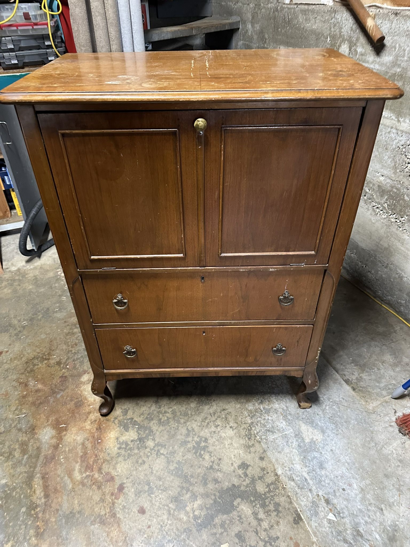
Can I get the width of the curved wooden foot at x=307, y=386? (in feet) For the curved wooden foot at x=307, y=386, the width is 0.2 ft.
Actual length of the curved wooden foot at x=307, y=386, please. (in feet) The longest measurement of the curved wooden foot at x=307, y=386 is around 0.6 ft.
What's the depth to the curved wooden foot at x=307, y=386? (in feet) The curved wooden foot at x=307, y=386 appears at a camera distance of 5.3 ft.
